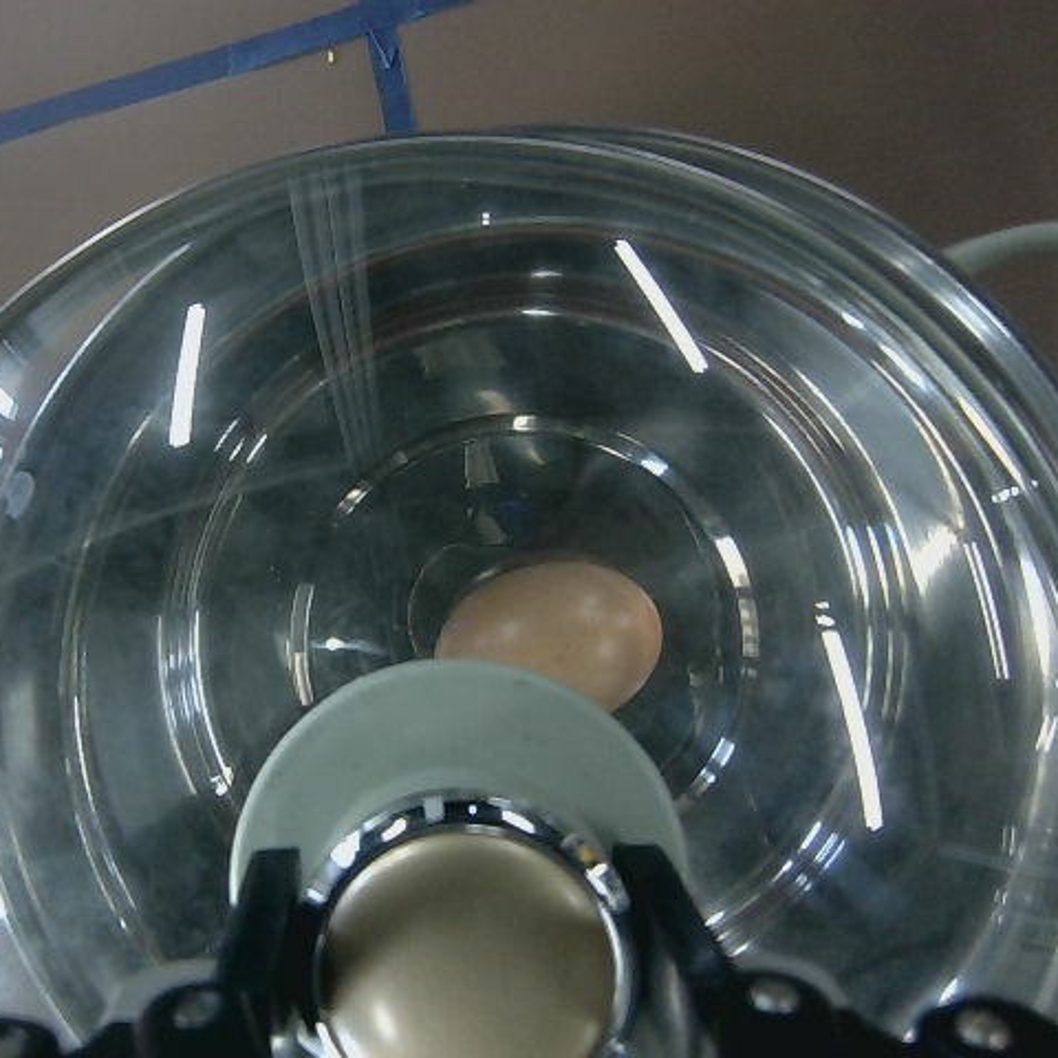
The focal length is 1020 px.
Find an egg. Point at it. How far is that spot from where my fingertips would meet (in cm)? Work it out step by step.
Where the fingertips would meet: at (455, 905), depth ≈ 16.0 cm
Egg: at (576, 622), depth ≈ 26.3 cm
Forward = object depth − fingertip depth = 26.3 − 16.0 = 10.3 cm
Right of the fingertips ≈ 3.8 cm
Down from the fingertips ≈ -3.4 cm
Distance = √(forward² + right² + down²) = √(10.3² + 3.8² + (-3.4)²) = 11.5 cm
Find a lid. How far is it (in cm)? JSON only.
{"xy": [364, 380], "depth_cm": 25.8}
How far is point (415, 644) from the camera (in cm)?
29.3
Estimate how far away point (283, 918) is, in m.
0.134
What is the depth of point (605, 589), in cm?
26.7
